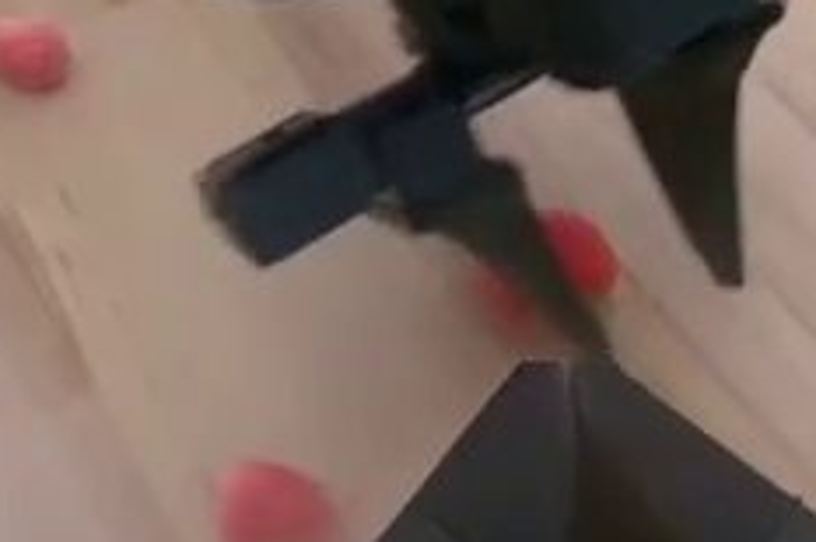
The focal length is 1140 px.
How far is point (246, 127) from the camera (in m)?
0.398
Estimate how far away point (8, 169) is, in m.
0.383
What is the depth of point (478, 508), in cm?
7.4
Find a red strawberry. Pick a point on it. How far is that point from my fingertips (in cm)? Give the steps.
Where the fingertips would meet: pixel (580, 396), depth ~ 10.9 cm
Red strawberry: pixel (281, 522), depth ~ 30.7 cm
Forward = object depth - fingertip depth = 30.7 - 10.9 = 19.8 cm
Right of the fingertips ~ -6.1 cm
Down from the fingertips ~ 6.8 cm
Straight-line distance = sqrt(forward**2 + right**2 + down**2) = sqrt(19.8**2 + (-6.1)**2 + 6.8**2) = 21.8 cm
